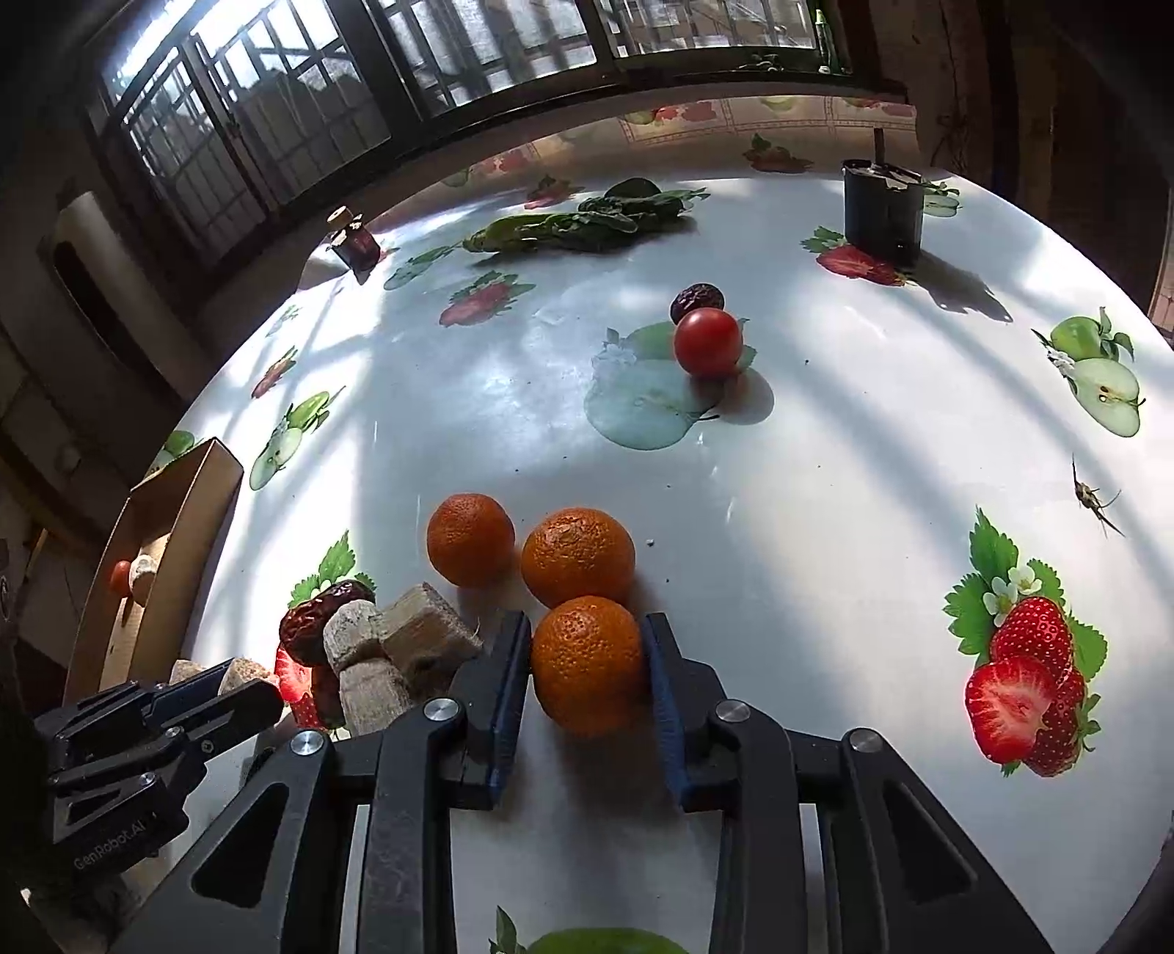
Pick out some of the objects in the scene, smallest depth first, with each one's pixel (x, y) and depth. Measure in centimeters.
- beige dried chunk: [373, 693]; 11.6 cm
- beige dried chunk: [424, 637]; 12.0 cm
- beige dried chunk: [351, 635]; 12.8 cm
- beige dried chunk: [241, 671]; 13.2 cm
- dried red date: [301, 629]; 13.9 cm
- red tomato: [707, 342]; 16.7 cm
- black cylindrical container: [883, 202]; 18.0 cm
- dried red date: [702, 295]; 19.5 cm
- small dark bottle: [348, 238]; 48.1 cm

